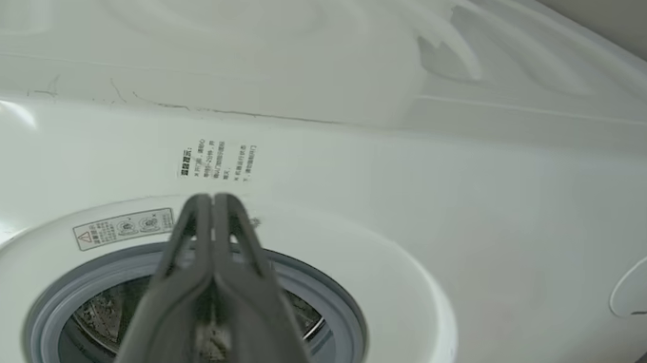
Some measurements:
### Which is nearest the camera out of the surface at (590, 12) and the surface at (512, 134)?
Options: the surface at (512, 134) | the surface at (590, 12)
the surface at (512, 134)

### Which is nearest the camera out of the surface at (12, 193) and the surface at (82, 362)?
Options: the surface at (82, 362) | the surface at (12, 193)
the surface at (12, 193)

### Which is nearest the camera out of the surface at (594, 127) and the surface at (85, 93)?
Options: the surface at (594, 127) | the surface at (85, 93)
the surface at (85, 93)

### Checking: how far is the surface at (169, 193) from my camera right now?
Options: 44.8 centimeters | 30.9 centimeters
30.9 centimeters

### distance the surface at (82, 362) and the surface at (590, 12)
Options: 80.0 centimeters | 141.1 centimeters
80.0 centimeters

